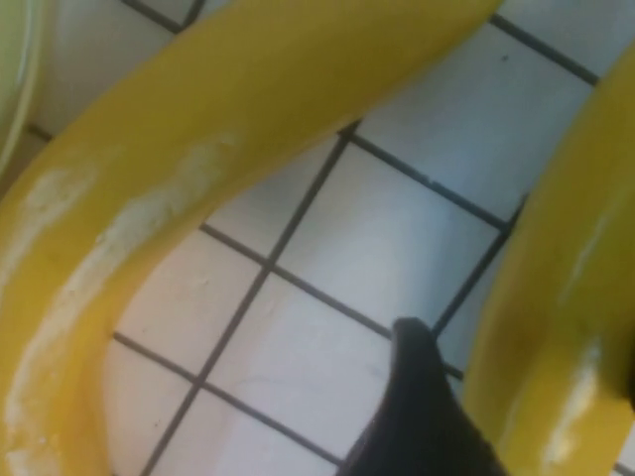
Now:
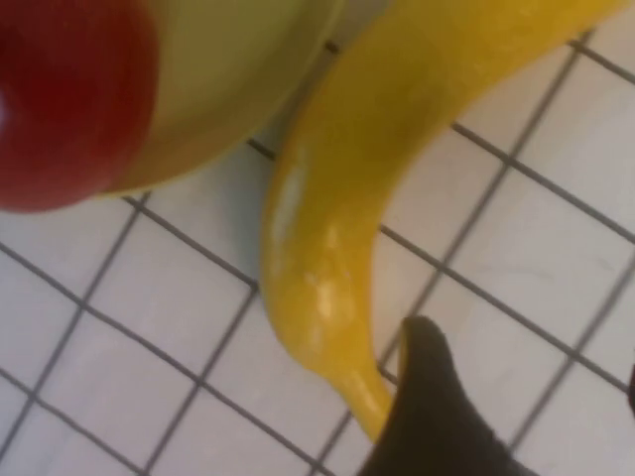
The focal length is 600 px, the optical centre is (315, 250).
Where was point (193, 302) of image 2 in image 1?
out of view
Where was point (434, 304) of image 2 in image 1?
[195, 423]
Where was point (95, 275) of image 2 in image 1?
out of view
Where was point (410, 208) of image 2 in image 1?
[155, 319]
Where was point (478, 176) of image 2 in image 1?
[228, 279]
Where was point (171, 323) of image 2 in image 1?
out of view
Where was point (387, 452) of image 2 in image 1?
on the gripper
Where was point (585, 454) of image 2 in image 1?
out of view
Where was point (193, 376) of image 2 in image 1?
out of view
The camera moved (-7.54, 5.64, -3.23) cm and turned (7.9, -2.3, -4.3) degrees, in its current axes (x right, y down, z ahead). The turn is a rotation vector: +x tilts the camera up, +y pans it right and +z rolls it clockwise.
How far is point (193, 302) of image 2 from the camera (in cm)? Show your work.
Match in image 1: out of view, so can't triangulate
Depth by eye ≈ 22.1 cm
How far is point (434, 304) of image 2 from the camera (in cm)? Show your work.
Match in image 1: (195, 423)
Lens distortion: small
Corrected for the turn = (195, 423) rotated by (-7.9, 2.3, 4.3) degrees = (198, 506)
Parallax in x = 198 - 434 = -236 px
Pixels from centre = 198 - 315 = -117 px
Depth = (focal length * move right - pixels from centre * move ahead) / parallax = (600 * (-7.54) - (-117) * (-3.23)) / (-236) = (-4524 - 377.91) / (-236) = -4901.91 / (-236) = 20.8 cm
